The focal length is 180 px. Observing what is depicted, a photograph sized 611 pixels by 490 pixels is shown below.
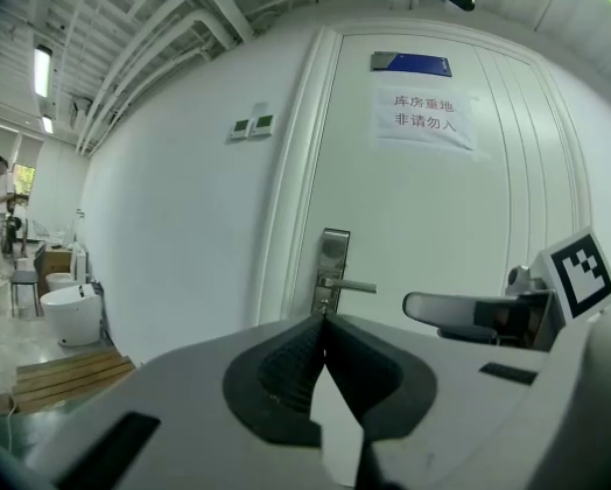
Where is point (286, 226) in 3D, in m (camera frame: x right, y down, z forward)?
(-0.054, -0.050, 0.489)

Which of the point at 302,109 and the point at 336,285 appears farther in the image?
the point at 302,109

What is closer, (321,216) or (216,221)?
(321,216)

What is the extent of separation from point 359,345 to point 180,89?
1.671 metres

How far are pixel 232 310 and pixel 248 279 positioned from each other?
13.4 cm

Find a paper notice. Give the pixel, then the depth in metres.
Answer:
(426, 118), 0.363 metres

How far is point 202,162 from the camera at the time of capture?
0.655m

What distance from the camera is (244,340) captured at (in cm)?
7.7

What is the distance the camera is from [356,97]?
1.437 ft

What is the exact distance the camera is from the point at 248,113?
0.581 m

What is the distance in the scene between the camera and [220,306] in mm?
578

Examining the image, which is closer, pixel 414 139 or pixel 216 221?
pixel 414 139

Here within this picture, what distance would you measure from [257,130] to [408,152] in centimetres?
51.1

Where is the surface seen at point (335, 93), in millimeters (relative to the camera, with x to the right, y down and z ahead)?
(92, -506, 464)

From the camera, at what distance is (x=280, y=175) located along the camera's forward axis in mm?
486

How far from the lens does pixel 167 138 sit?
0.805 metres

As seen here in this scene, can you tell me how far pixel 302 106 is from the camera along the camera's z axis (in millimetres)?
477

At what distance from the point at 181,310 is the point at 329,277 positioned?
26.23 inches

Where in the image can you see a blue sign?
(411, 63)
